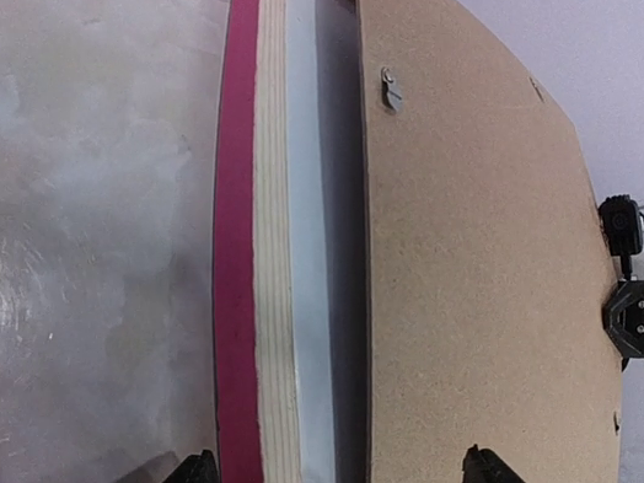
I'd like the distance from the camera to the spot at pixel (x=155, y=412). 10.1 centimeters.
From the viewpoint of this shot, is the spot at pixel (x=516, y=392) under 42 centimeters away? Yes.
Of the spot at pixel (x=32, y=0) and the spot at pixel (x=537, y=186), is the latter farther from the camera? Yes.
